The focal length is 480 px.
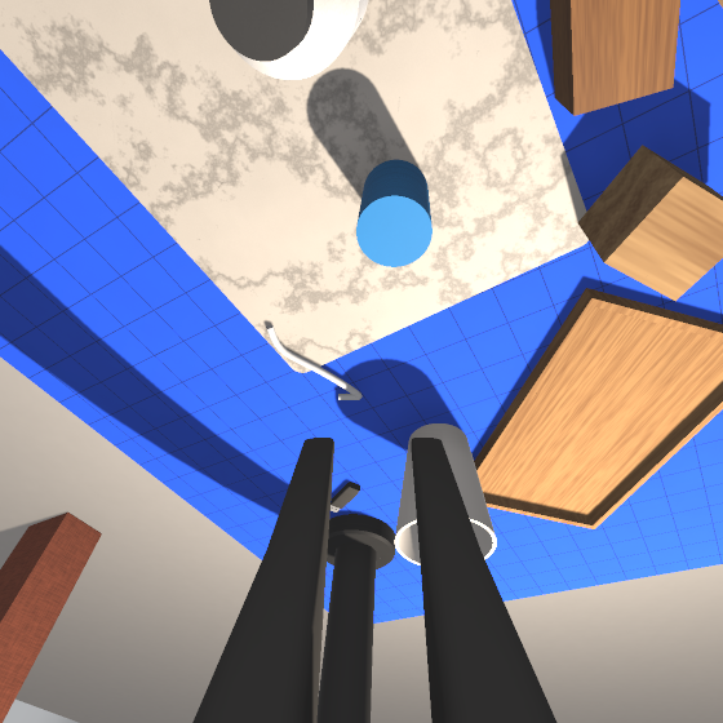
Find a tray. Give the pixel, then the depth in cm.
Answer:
[603, 409], 41.7 cm

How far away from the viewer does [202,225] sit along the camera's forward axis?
1.092 ft

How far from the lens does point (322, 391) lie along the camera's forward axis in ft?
1.411

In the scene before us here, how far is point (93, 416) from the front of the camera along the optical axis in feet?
1.548

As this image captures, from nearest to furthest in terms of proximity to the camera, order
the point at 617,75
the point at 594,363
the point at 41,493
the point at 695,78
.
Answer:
1. the point at 617,75
2. the point at 695,78
3. the point at 594,363
4. the point at 41,493

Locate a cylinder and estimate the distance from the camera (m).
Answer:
(394,214), 0.258 m

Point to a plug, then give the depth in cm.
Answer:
[344, 496], 51.4 cm

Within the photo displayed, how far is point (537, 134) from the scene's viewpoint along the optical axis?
0.926ft

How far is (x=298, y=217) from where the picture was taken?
0.325 m

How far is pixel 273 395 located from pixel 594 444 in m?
0.298

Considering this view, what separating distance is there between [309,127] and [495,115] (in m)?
0.108

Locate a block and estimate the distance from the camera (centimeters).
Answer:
[612,50], 22.3 centimeters

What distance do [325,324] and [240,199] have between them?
0.365 ft

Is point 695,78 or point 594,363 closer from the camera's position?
point 695,78

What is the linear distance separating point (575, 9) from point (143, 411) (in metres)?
0.440

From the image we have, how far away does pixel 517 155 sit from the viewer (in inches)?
11.43

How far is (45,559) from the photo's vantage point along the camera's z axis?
1800mm

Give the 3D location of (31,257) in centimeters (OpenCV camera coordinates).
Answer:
(-24.6, -7.8, 36.2)

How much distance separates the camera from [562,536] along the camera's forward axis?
21.62 inches

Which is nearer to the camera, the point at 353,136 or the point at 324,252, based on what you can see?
the point at 353,136

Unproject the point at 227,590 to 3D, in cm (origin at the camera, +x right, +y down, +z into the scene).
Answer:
(-63.1, 108.3, 228.9)
